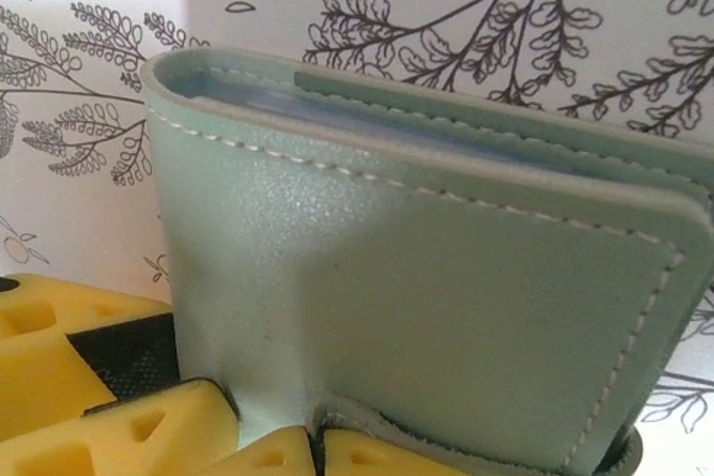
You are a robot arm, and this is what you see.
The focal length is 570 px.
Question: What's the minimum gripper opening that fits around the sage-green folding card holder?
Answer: 6.8 cm

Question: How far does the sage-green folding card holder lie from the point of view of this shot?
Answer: 6.6 cm

